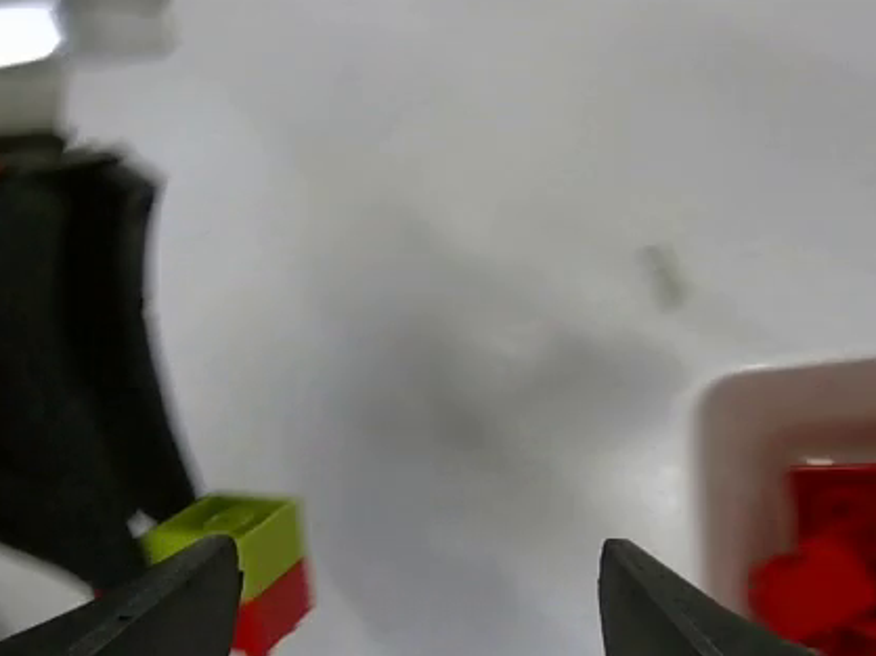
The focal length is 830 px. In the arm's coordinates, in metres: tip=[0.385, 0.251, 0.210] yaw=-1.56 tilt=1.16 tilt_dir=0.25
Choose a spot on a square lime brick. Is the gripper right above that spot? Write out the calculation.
Square lime brick: pixel (265, 527)
Spot straight below the gripper: (676, 601)
Offset right in the picture ≈ -0.083 m
Offset up in the picture ≈ 0.017 m
Picture right, in the arm's axes = (cos(yaw), sin(yaw)) = (cos(-1.56), sin(-1.56)) = (0.011, -1.000)
Picture up, in the arm's axes = (-sin(yaw), cos(yaw)) = (1.000, 0.011)
Move = offset right × picture right + offset up × picture up = -0.083 × (0.011, -1.000) + 0.017 × (1.000, 0.011) = (0.016, 0.083) m
Goal = tip + move = (0.385, 0.251) + (0.016, 0.083) = (0.401, 0.334) m
Length of the move = √(0.016² + 0.083²) = 0.085 m
Lined up (within 0.02 m)? 0.085 ≥ 0.02, so no
